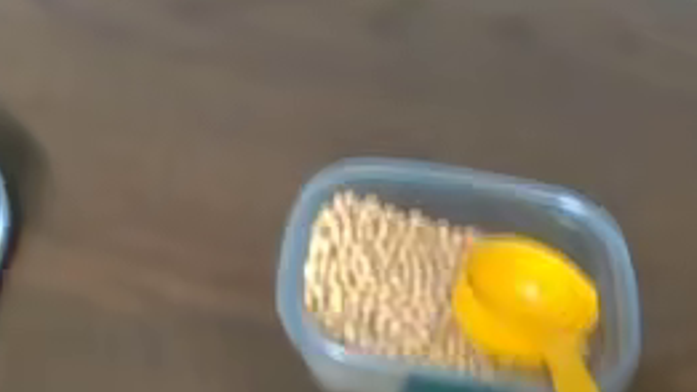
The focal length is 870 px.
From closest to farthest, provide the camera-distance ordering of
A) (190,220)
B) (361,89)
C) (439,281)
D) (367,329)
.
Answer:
1. (367,329)
2. (439,281)
3. (190,220)
4. (361,89)

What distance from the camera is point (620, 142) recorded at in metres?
0.566

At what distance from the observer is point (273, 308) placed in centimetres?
45.5

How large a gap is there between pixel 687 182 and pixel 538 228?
16.5 cm

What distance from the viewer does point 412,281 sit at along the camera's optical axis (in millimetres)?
422

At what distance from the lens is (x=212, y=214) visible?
0.488 m

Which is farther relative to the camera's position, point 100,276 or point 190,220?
point 190,220

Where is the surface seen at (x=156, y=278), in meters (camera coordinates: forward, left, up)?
(0.458, 0.104, -0.045)

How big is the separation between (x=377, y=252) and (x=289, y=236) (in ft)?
0.161

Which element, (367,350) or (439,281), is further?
(439,281)

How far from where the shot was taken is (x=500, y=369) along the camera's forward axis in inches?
15.40

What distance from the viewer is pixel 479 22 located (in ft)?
2.038

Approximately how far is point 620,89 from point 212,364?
0.335 m

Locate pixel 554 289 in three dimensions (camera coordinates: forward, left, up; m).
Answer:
(0.409, -0.093, -0.043)

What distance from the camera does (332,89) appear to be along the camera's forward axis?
0.564 m

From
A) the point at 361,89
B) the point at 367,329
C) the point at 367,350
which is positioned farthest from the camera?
the point at 361,89

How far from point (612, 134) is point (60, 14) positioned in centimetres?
37.2

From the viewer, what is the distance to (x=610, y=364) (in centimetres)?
38.0

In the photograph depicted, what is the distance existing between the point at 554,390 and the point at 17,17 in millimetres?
424

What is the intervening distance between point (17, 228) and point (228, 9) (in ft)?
0.730

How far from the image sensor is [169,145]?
0.518 metres

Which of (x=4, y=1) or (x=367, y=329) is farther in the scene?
(x=4, y=1)

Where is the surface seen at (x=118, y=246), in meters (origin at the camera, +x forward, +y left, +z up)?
(0.467, 0.127, -0.028)
